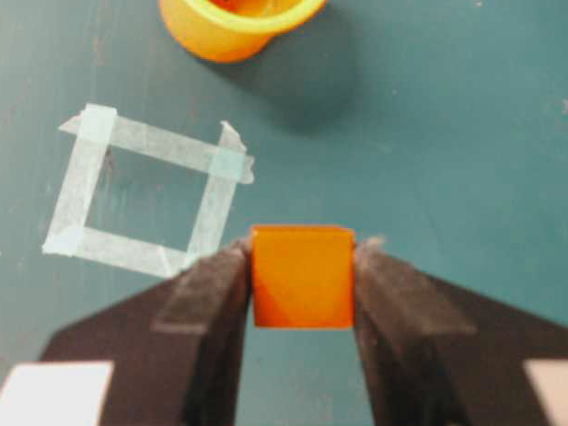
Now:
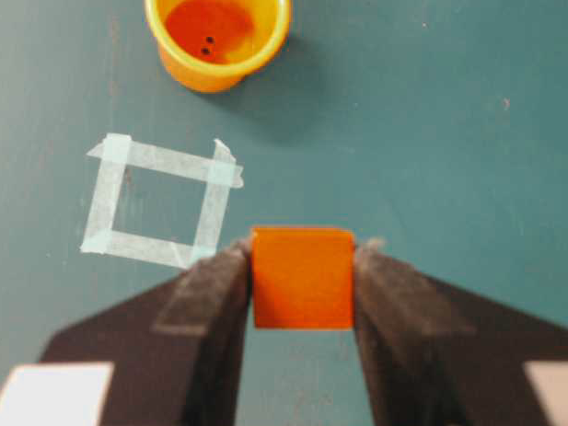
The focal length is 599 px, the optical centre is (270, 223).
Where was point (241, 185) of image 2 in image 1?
[251, 180]
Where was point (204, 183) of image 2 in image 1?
[206, 175]
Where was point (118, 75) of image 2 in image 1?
[105, 32]
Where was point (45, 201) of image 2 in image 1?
[1, 185]
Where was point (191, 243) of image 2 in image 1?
[184, 248]
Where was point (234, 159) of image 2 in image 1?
[244, 148]
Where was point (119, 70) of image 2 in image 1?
[107, 25]
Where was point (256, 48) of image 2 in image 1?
[282, 10]
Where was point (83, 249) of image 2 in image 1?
[46, 249]
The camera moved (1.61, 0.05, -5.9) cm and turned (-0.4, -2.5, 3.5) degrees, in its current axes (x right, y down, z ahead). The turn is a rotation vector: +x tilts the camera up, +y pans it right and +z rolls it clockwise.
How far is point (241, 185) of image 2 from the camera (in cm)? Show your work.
In image 1: (251, 180)
Lens distortion: small
Corrected for the turn = (251, 180) rotated by (0.4, 2.5, -3.5) degrees = (274, 176)
Shift in x = 274 - 241 = 33 px
Pixels from centre = 274 - 270 = 4 px
Depth = (focal length * move right - pixels from centre * move ahead) / shift = (599 * 1.61 - 4 * (-5.9)) / 33 = (964.39 - (-23.6)) / 33 = 987.99 / 33 = 29.9 cm
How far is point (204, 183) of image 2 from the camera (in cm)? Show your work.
In image 1: (206, 175)
Lens distortion: small
Corrected for the turn = (206, 175) rotated by (0.4, 2.5, -3.5) degrees = (229, 174)
Shift in x = 229 - 204 = 25 px
Pixels from centre = 229 - 270 = -41 px
Depth = (focal length * move right - pixels from centre * move ahead) / shift = (599 * 1.61 - (-41) * (-5.9)) / 25 = (964.39 - 241.9) / 25 = 722.49 / 25 = 28.9 cm
